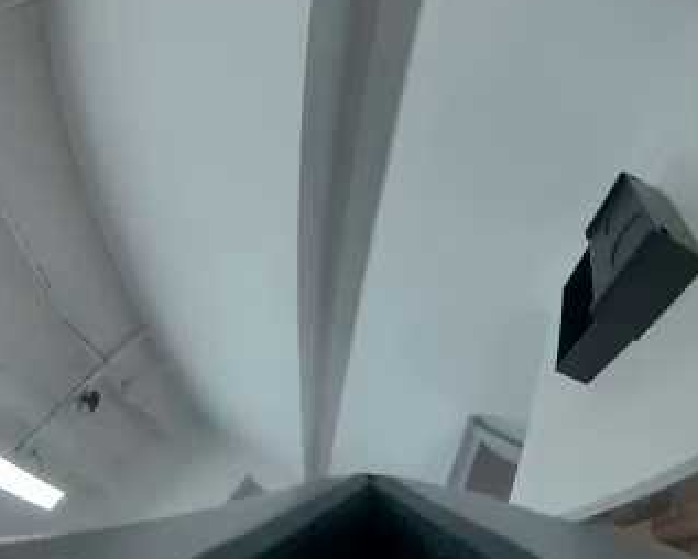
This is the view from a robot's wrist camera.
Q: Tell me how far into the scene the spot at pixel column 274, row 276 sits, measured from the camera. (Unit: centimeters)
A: Estimated at 109.8 centimeters.
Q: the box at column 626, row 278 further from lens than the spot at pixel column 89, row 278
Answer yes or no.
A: No.
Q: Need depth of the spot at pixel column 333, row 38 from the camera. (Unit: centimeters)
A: The camera is 65.0 centimeters from the spot at pixel column 333, row 38.
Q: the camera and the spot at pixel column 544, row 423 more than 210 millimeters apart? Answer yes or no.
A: Yes.
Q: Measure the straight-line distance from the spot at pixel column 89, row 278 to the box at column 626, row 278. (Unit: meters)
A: About 2.561 meters.
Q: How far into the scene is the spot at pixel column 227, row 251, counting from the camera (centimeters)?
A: Close to 117.5 centimeters.
